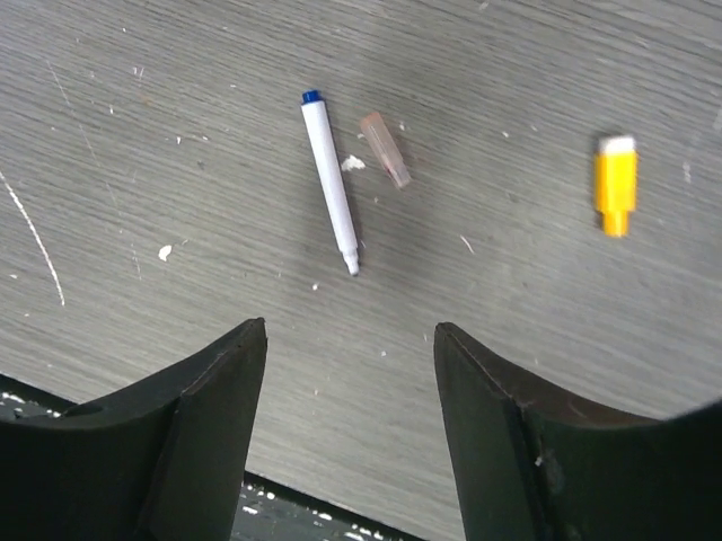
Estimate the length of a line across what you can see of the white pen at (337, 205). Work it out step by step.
Real span ≈ 8.3 cm
Edges: (309, 92), (355, 274)
Span in the image = sqrt((355 - 309)^2 + (274 - 92)^2) = 188 px
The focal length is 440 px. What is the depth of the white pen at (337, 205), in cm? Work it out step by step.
Distance = focal length * real span / span in the image = 440 * 8.3 / 188 = 19.4 cm
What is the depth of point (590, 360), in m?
0.218
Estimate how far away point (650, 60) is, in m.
0.175
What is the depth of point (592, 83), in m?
0.180
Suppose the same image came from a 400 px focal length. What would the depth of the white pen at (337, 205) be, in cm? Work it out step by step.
Distance = focal length * real span / span in the image = 400 * 8.3 / 188 = 17.7 cm
